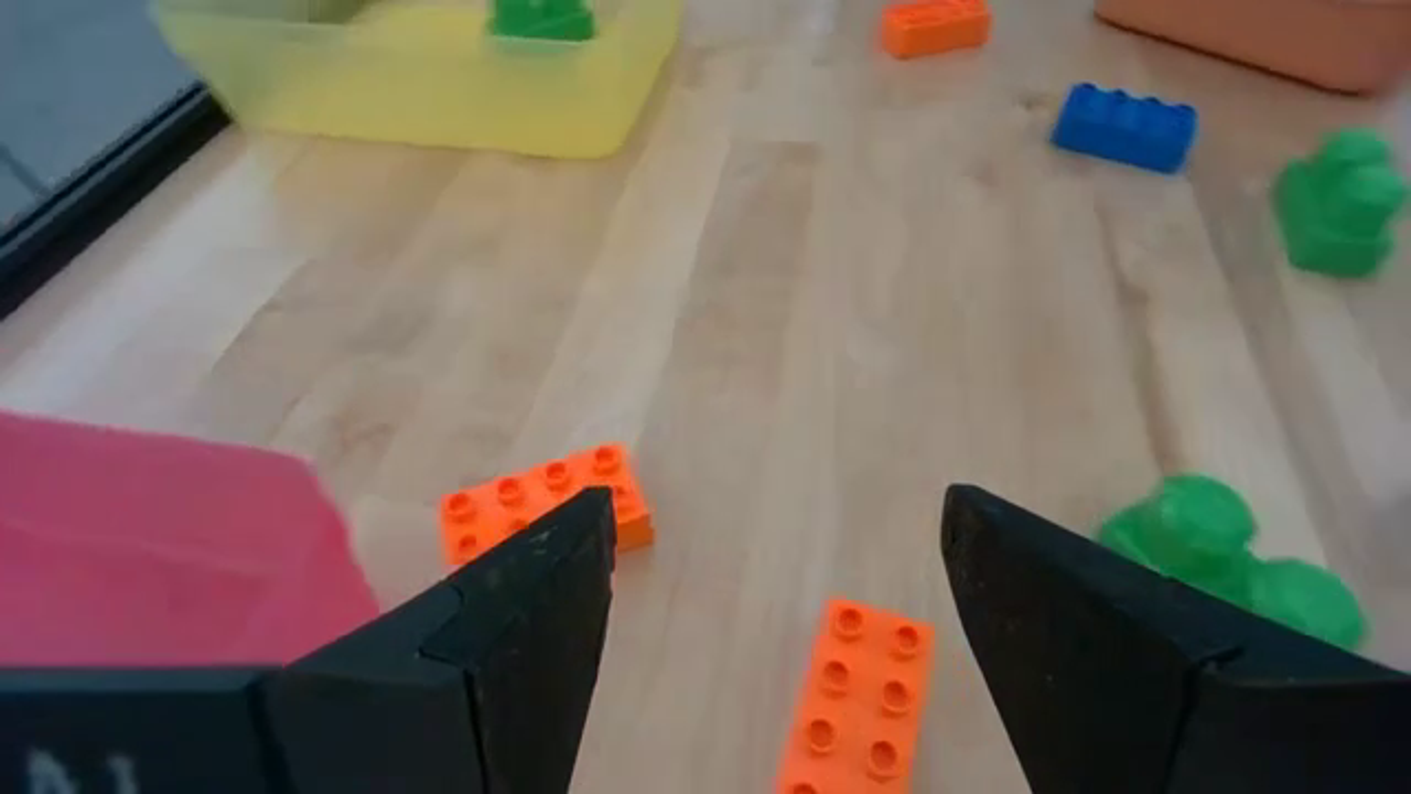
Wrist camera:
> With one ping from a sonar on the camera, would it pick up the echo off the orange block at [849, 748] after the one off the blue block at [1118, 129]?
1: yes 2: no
2
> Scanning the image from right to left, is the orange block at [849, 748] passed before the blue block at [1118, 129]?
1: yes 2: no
2
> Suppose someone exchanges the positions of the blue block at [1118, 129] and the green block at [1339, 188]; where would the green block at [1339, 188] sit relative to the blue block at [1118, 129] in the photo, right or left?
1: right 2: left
2
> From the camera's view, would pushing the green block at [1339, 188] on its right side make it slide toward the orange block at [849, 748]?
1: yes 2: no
1
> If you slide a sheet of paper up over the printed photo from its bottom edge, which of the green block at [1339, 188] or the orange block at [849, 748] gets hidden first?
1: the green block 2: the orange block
2
